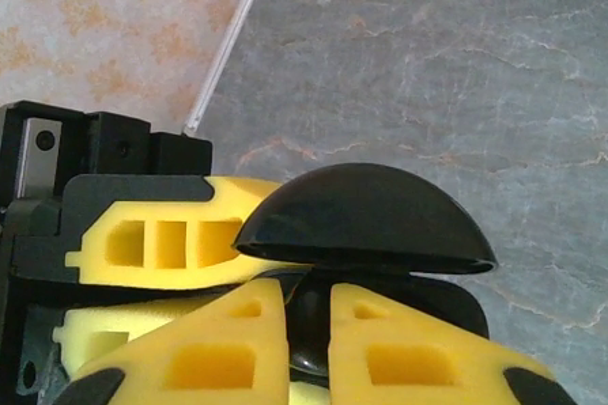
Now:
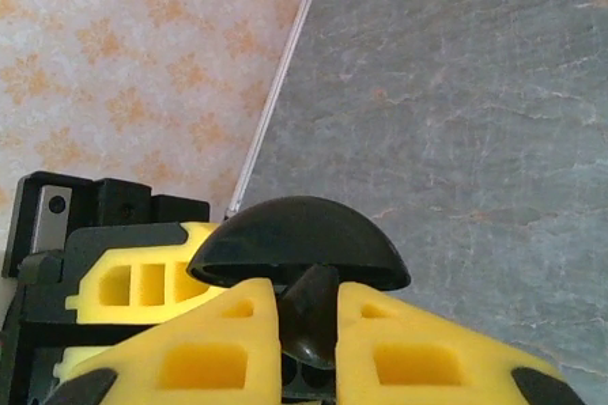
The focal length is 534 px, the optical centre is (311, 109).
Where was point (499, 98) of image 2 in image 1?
[483, 42]
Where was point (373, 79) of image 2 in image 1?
[352, 7]
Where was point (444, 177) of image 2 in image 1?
[417, 116]
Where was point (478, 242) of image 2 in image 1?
[444, 184]
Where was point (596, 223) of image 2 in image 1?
[564, 177]
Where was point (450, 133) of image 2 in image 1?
[428, 73]
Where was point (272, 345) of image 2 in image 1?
on the gripper
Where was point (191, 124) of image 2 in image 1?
[151, 34]
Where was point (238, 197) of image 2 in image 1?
[197, 114]
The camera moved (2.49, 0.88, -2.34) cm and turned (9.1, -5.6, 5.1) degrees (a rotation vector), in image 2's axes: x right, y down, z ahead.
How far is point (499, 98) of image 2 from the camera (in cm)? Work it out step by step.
Same point in image 1: (483, 42)
Lens distortion: small
Corrected for the turn = (483, 42) rotated by (-9.1, 5.6, -5.1) degrees = (538, 108)
Shift in x = 538 - 499 = 39 px
Pixels from centre = 538 - 311 = 227 px
Depth = (focal length · move right - pixels from centre · move ahead) / shift = (534 · 2.49 - 227 · (-2.34)) / 39 = (1329.66 - (-531.18)) / 39 = 1860.84 / 39 = 47.7 cm
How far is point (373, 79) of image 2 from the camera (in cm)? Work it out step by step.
Same point in image 1: (352, 7)
Lens distortion: small
Corrected for the turn = (352, 7) rotated by (-9.1, 5.6, -5.1) degrees = (398, 87)
Shift in x = 398 - 373 = 25 px
Pixels from centre = 398 - 311 = 87 px
Depth = (focal length · move right - pixels from centre · move ahead) / shift = (534 · 2.49 - 87 · (-2.34)) / 25 = (1329.66 - (-203.58)) / 25 = 1533.24 / 25 = 61.3 cm
